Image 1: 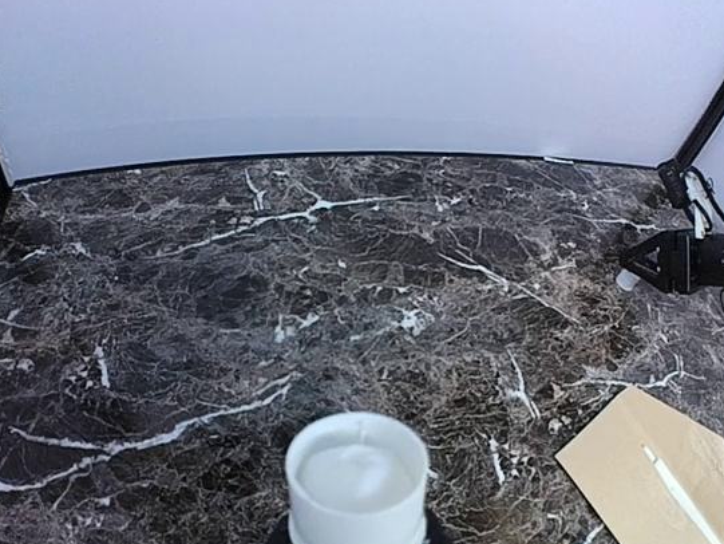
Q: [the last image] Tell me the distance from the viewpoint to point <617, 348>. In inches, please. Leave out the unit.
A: 17.2
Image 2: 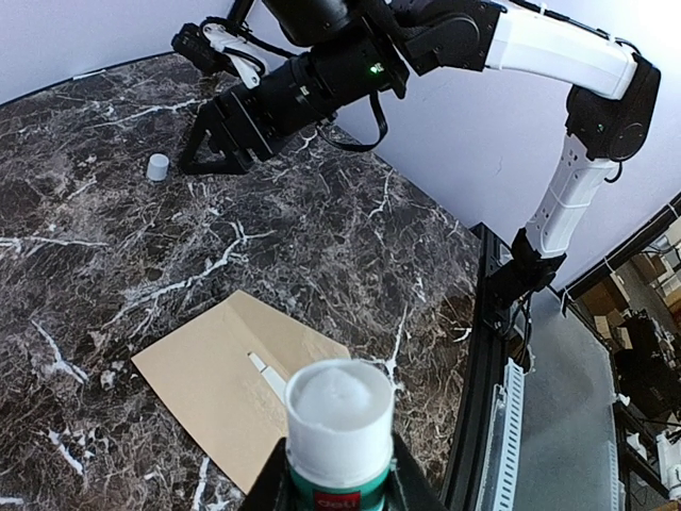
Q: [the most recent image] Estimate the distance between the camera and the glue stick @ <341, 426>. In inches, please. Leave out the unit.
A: 2.3
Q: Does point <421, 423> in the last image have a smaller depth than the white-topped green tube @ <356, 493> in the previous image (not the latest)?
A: No
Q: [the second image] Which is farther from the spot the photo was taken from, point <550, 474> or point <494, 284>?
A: point <494, 284>
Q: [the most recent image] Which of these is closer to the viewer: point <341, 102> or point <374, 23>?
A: point <374, 23>
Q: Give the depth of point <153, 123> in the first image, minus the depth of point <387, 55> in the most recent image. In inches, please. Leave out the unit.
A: 8.9
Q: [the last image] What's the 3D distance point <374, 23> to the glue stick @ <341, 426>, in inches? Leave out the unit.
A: 10.0
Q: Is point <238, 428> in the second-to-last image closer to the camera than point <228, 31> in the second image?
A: No
